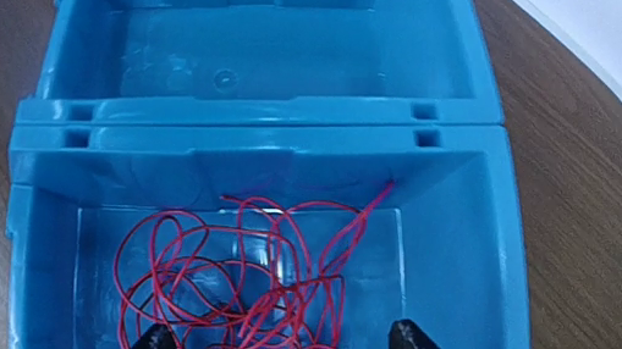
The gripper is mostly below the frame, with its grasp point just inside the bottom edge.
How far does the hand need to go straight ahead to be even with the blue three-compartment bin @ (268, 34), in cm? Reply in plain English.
The forward offset of the blue three-compartment bin @ (268, 34) from the gripper's fingertips along the tool axis is 23 centimetres.

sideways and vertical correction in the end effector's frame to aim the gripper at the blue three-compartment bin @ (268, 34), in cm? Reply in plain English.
In the gripper's frame, pointing the fingers straight at the blue three-compartment bin @ (268, 34) calls for a shift of 1 centimetre to the left and 3 centimetres up.

